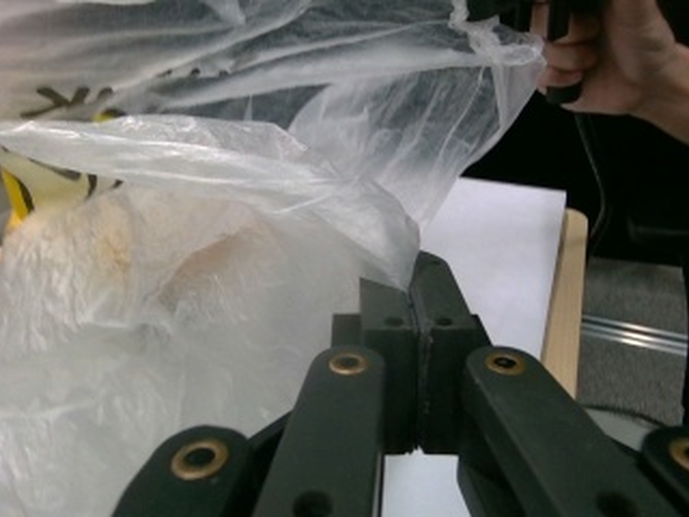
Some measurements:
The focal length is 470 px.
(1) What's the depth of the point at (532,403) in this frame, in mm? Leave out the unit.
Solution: 62
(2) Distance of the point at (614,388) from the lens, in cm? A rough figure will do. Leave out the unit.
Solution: 110
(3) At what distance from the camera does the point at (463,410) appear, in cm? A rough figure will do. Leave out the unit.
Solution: 8
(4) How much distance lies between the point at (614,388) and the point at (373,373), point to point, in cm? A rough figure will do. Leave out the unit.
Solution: 125
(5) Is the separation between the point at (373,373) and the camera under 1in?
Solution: no
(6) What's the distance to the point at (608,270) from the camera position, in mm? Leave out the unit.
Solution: 1478
